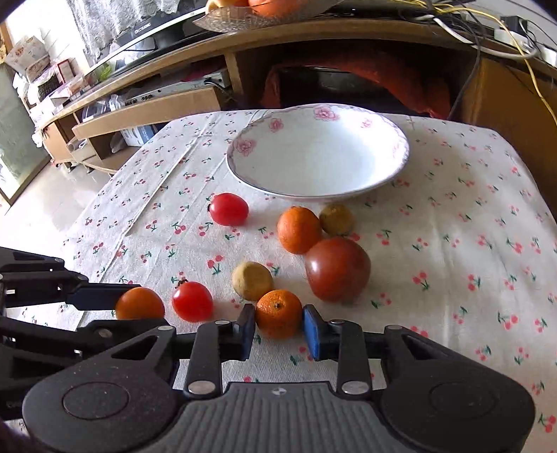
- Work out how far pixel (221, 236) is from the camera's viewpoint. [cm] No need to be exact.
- 23 centimeters.
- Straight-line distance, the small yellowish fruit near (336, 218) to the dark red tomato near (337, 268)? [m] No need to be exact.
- 0.06 meters.
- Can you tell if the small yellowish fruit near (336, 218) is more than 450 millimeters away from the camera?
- No.
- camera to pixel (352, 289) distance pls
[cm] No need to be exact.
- 15 centimeters.
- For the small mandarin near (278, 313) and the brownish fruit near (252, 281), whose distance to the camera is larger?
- The brownish fruit.
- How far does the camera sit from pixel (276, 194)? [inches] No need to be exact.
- 8 inches.
